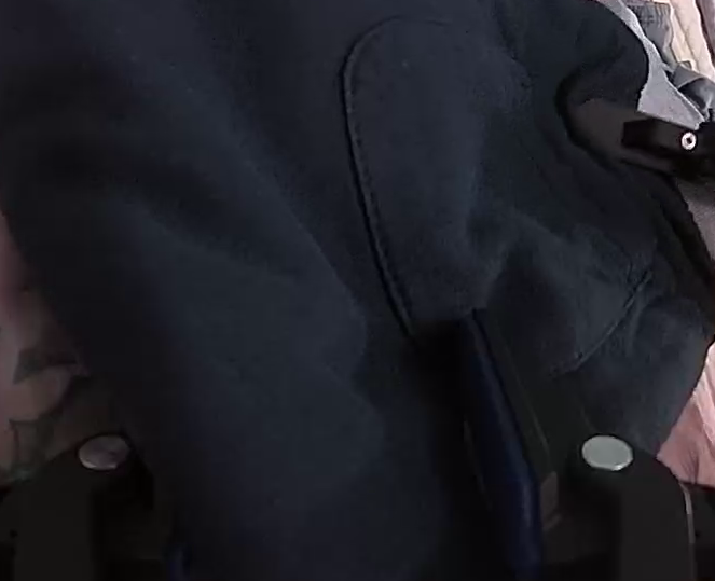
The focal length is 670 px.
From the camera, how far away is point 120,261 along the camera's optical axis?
90 mm

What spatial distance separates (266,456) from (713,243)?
16.4 cm

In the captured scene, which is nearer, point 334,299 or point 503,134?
point 334,299

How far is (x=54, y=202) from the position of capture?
0.092 metres

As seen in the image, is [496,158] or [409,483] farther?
[496,158]

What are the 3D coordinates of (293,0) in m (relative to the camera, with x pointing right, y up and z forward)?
(-0.012, 0.053, 0.114)

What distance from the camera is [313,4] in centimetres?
11.6

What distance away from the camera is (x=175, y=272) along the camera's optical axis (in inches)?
3.58

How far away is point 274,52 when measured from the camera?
112 millimetres

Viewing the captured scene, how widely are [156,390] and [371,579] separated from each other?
41 mm

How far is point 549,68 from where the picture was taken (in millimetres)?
181

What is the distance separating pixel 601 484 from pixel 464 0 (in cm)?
12.1

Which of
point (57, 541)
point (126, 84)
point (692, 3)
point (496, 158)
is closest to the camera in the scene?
point (57, 541)

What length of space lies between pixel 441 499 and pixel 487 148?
0.081 meters

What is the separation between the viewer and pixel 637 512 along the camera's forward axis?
7.2 cm

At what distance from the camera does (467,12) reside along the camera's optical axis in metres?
0.151

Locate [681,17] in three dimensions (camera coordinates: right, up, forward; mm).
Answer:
(328, 259, 566)

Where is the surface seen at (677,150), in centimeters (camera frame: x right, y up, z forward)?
(9.5, 3.8, 17.7)

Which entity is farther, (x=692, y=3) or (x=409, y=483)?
(x=692, y=3)

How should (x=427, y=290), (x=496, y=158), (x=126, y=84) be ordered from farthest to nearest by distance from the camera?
(x=496, y=158)
(x=427, y=290)
(x=126, y=84)

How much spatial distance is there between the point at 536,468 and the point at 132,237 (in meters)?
0.063

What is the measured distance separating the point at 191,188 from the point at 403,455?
0.053 m

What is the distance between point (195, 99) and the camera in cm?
9.9
